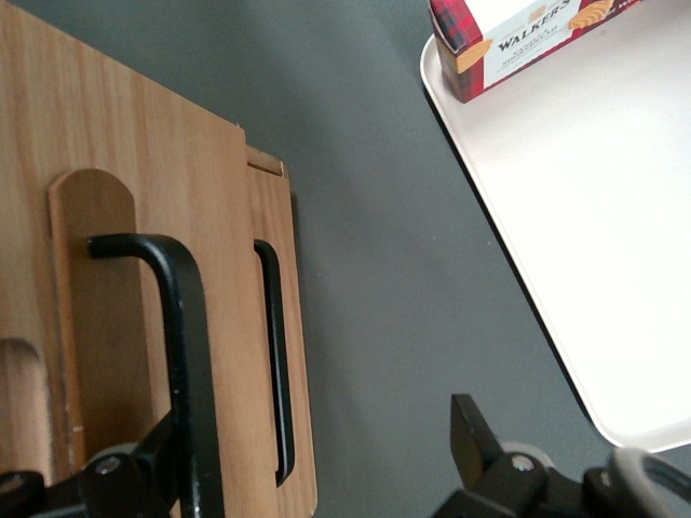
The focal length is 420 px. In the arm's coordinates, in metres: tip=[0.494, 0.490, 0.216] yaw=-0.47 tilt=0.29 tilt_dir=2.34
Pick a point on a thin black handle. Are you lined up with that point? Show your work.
Thin black handle: at (265, 250)
Where the gripper would land: (410, 307)
Offset right in the picture: about -0.078 m
Offset up in the picture: about 0.056 m
Picture right, in the arm's axes = (cos(yaw), sin(yaw)) = (cos(-0.47), sin(-0.47)) = (0.892, -0.453)
Picture up, in the arm's axes = (-sin(yaw), cos(yaw)) = (0.453, 0.892)
Move = offset right * picture right + offset up * picture up = -0.078 * (0.892, -0.453) + 0.056 * (0.453, 0.892) = (-0.044, 0.085) m
Target = tip + move = (0.494, 0.490) + (-0.044, 0.085) = (0.450, 0.575) m
Distance to move = sqrt((-0.044)^2 + 0.085^2) = 0.096 m
Lined up (within 0.02 m)? 0.096 >= 0.02, so no
